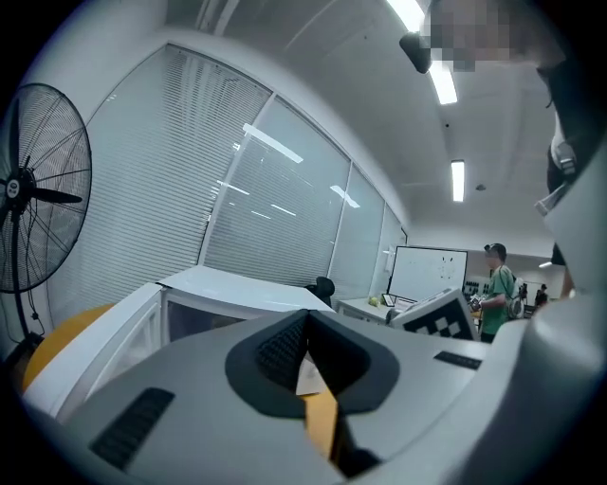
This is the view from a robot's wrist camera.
1. Quick one: the surface at [311, 197] or the surface at [350, 194], which is farther out from the camera? Tell me briefly.
The surface at [350, 194].
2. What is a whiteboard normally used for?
Writing and drawing with markers
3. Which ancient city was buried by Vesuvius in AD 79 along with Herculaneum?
Pompeii was buried along with Herculaneum when Vesuvius erupted in AD 79.
4. Estimate, in the real 3D scene, the distance from the surface at [340, 160] to the surface at [350, 194]. In cm, please. Tell me briefly.
About 39.9 centimeters, straight-line.
5. Between the surface at [340, 160] and the point at [237, 294], what's closest to the camera? Tell me briefly.
The point at [237, 294] is nearer.
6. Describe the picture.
A fisheye view past a dark gripper shows a bright office-like room with blinds behind glass panels, a large fan, a whiteboard and a few people.
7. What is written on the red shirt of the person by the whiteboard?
The shirt on the person by the whiteboard is green, not red, and no writing can be made out on it.
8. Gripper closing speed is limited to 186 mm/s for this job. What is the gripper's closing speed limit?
The gripper's closing speed limit is 186 mm/s.
